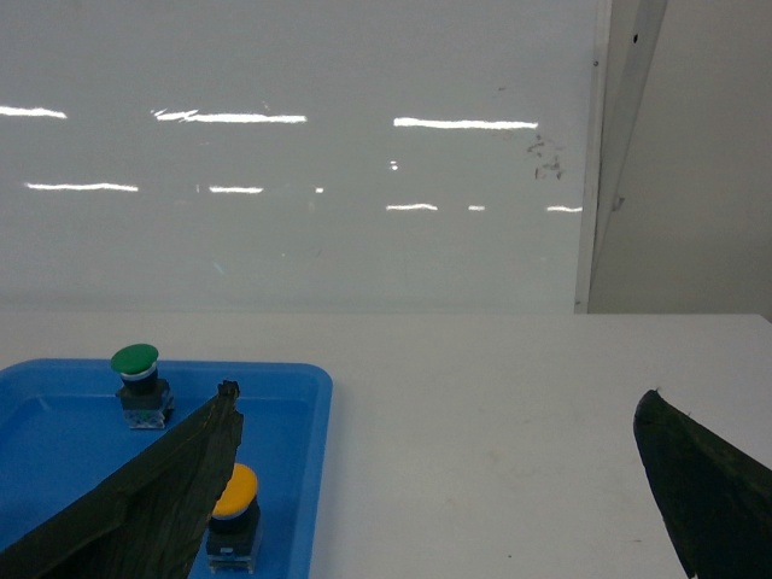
The side offset from the fingertips to the green button works out to 9.2 inches to the left.
The axial distance from the jaws to the green button is 9.9 inches.
